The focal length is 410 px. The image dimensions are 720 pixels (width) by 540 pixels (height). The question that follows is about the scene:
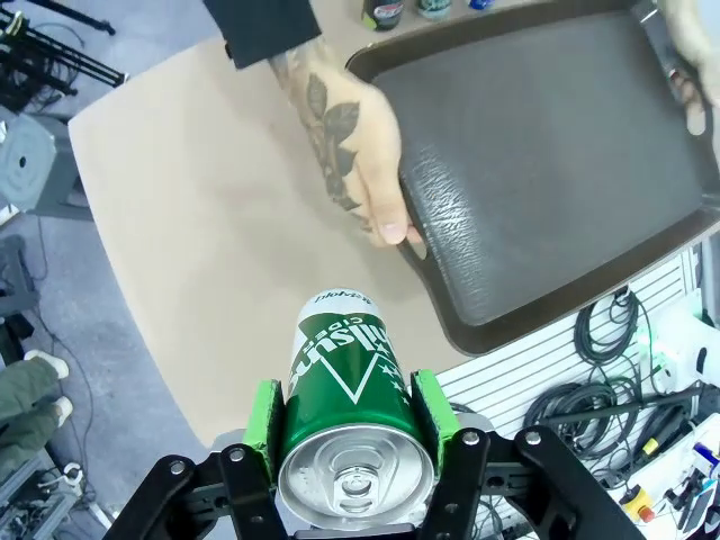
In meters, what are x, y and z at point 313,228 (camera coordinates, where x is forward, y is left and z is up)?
(0.559, 0.061, 0.063)

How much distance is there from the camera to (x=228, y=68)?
511mm

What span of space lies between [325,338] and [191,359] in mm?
492

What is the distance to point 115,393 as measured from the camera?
1.538 m

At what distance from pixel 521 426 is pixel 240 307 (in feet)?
2.111

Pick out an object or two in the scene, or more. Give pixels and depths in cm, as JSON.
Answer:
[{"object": "green can", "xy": [343, 383], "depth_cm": 14.2}]

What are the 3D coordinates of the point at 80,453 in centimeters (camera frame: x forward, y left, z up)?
(159.5, 142.0, -91.9)

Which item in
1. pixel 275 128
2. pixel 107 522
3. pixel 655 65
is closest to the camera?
pixel 655 65

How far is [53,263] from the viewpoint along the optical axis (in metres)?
1.424

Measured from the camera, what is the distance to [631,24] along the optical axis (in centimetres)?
31.6

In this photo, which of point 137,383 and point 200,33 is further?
point 137,383

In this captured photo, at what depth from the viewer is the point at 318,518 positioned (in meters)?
0.125

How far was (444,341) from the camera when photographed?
23.64 inches

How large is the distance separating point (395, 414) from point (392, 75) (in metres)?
0.309

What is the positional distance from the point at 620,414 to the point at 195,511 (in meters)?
1.021

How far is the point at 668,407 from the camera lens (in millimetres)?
806

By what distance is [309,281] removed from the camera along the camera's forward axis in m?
0.574

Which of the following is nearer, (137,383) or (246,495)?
(246,495)
